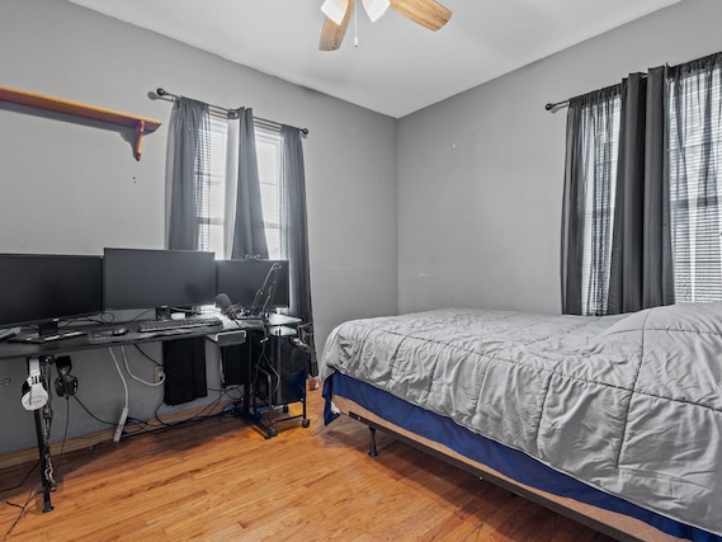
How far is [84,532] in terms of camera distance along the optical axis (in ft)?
5.33

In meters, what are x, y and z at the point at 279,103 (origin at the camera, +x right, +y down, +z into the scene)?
(-0.72, -1.49, 3.43)

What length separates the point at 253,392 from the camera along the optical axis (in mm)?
2853

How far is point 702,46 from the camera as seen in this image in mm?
2418

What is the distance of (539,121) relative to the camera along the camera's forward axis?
321cm

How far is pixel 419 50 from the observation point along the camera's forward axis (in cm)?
301

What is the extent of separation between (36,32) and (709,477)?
3744 millimetres

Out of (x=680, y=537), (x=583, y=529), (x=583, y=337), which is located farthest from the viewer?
(x=583, y=337)

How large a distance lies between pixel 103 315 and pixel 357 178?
2584 millimetres

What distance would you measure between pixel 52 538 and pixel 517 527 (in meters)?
1.94

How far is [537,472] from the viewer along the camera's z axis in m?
1.51

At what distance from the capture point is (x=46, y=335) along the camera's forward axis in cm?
205

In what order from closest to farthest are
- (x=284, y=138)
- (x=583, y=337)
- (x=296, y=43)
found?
1. (x=583, y=337)
2. (x=296, y=43)
3. (x=284, y=138)

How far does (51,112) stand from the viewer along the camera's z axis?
234 centimetres

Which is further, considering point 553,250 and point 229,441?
point 553,250

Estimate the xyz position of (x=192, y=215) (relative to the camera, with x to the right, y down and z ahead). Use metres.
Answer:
(-1.23, -0.41, 2.81)

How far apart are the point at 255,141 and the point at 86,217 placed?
1.40 metres

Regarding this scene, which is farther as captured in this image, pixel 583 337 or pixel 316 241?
pixel 316 241

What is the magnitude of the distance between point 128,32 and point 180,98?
0.49 m

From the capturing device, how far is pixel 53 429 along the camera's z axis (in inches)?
91.9

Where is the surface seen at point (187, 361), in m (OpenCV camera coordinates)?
(-1.26, 0.65, 2.79)

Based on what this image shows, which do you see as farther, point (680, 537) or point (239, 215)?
point (239, 215)

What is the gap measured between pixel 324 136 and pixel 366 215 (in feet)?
2.96
